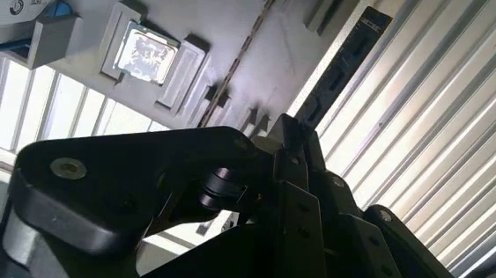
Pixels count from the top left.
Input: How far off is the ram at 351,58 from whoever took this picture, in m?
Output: ~0.137 m.
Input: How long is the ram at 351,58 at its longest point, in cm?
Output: ~5.5 cm.
